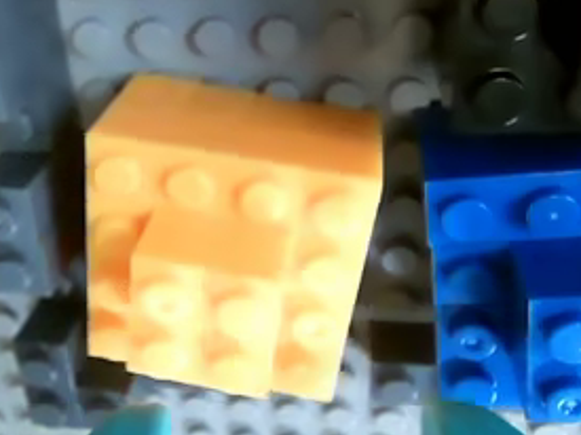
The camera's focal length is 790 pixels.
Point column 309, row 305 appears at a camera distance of 0.088 meters.
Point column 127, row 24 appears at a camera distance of 0.097 meters.
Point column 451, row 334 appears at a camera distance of 0.093 meters.
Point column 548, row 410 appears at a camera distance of 0.084 meters.
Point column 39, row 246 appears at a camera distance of 0.090 meters.
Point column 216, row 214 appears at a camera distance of 0.083 meters.
